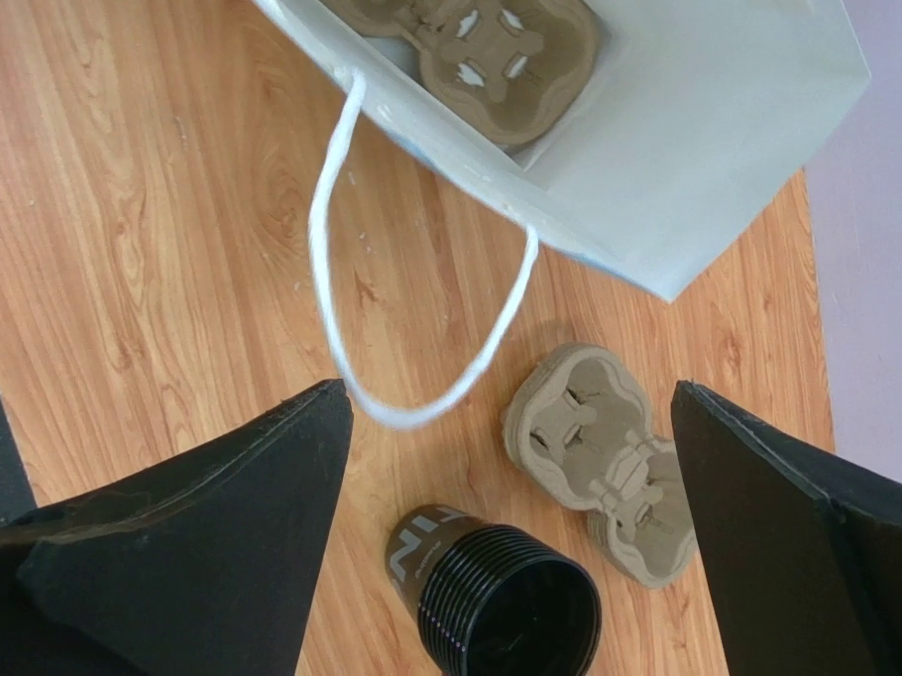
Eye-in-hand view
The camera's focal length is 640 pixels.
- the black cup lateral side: Right.
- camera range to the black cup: 39 centimeters.
